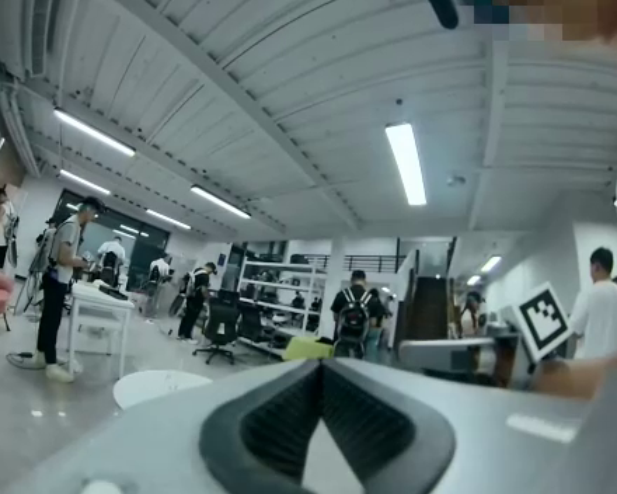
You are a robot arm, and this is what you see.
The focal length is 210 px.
Kindly provide the distance between the table seen at (157, 385) and pixel (310, 344).
~2.33 m

what is distance of the table seen at (157, 385) to the camera
~0.76 m

Identify whichever of pixel (168, 86) and pixel (258, 354) lies farther from the camera.
Pixel (258, 354)

Tell me if pixel (209, 174) is nearer to the camera than 2.5 m. Return a boolean.
False

Give me the depth of pixel (153, 152).
~2.79 m

what depth is pixel (347, 131) at
~2.18 m

i need the depth for pixel (310, 344)
~2.83 m

